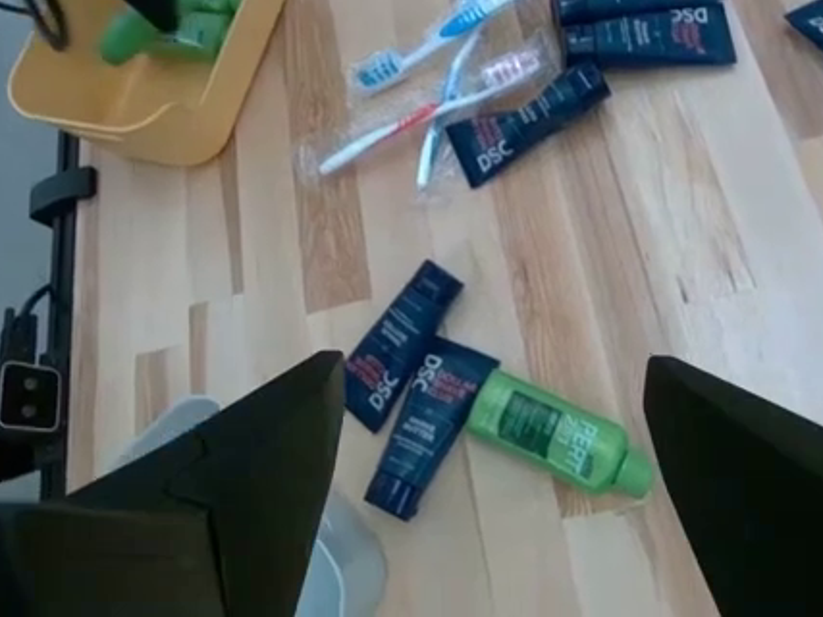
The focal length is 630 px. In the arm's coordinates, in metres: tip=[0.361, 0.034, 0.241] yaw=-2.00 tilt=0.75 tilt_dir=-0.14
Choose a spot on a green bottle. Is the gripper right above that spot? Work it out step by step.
Green bottle: at (536, 425)
Where the gripper would land: (575, 458)
Offset right in the picture ≈ -0.019 m
Offset up in the picture ≈ 0.017 m
Picture right, in the arm's axes = (cos(yaw), sin(yaw)) = (cos(-2.00), sin(-2.00)) = (-0.416, -0.909)
Picture up, in the arm's axes = (-sin(yaw), cos(yaw)) = (0.909, -0.416)
Move = offset right × picture right + offset up × picture up = -0.019 × (-0.416, -0.909) + 0.017 × (0.909, -0.416) = (0.023, 0.010) m
New position = tip + move = (0.361, 0.034) + (0.023, 0.010) = (0.384, 0.044) m
Length of the move = √(0.023² + 0.010²) = 0.025 m
Lined up (within 0.02 m)? 0.025 ≥ 0.02, so no
